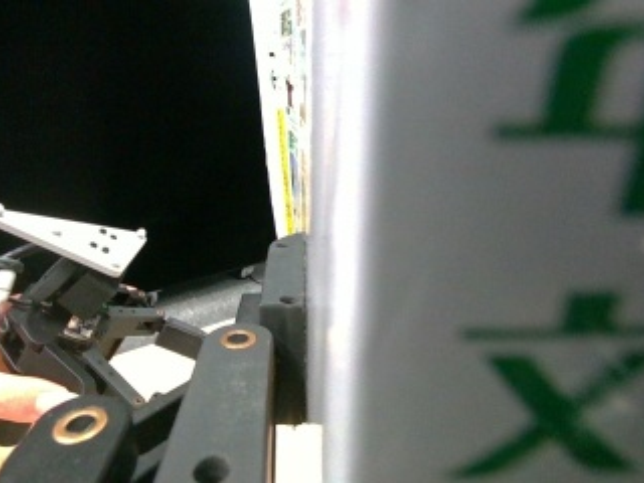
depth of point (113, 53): 1.09 metres
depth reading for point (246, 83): 1.35 metres
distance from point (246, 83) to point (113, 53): 0.39 metres
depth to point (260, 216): 1.61 metres
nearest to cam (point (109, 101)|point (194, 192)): Point (109, 101)
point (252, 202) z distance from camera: 1.56 metres
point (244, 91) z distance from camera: 1.36 metres
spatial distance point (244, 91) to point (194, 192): 0.36 metres
